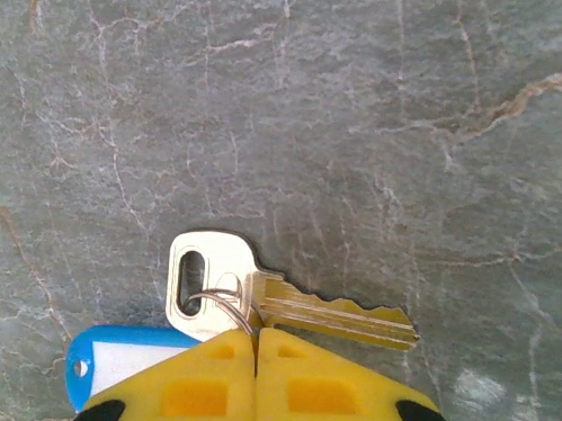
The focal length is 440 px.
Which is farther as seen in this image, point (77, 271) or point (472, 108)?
point (77, 271)

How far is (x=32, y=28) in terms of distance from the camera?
3.82 inches

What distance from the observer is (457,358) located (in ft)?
0.28

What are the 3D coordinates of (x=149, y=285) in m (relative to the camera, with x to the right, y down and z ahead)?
(-0.032, 0.018, 0.106)

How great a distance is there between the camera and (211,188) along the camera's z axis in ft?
0.30

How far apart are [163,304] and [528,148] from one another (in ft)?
0.27

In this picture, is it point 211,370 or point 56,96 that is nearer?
point 211,370

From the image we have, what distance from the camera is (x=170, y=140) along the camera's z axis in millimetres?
93

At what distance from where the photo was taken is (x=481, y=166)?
0.245 ft

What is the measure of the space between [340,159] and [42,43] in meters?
0.07

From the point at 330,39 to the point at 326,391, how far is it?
60 mm

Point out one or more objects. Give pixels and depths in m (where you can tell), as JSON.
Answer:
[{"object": "key", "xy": [215, 275], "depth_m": 0.095}, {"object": "keyring", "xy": [125, 357]}]

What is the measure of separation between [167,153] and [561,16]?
0.243 ft

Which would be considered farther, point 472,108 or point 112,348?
point 112,348

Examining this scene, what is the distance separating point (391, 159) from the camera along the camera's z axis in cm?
7.9

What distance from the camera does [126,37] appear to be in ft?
0.29

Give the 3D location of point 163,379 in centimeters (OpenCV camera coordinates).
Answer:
(-1.9, 2.7, 7.2)

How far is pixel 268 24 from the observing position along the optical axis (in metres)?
0.08
